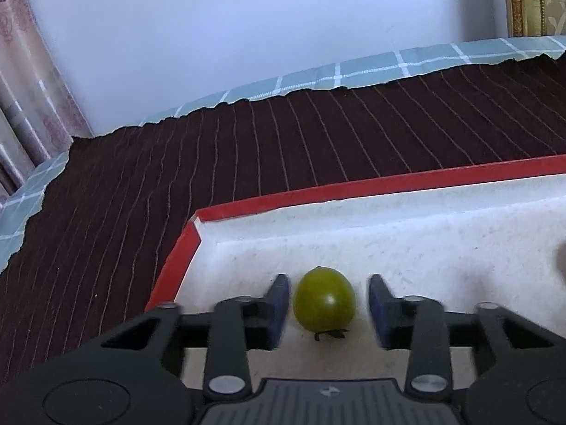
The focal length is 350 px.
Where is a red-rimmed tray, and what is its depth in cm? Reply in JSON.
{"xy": [425, 182], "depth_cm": 21.0}
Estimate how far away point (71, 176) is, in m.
0.451
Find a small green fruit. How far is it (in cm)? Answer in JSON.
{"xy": [324, 305], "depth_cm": 16.7}
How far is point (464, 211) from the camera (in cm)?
21.7
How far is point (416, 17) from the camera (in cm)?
63.7
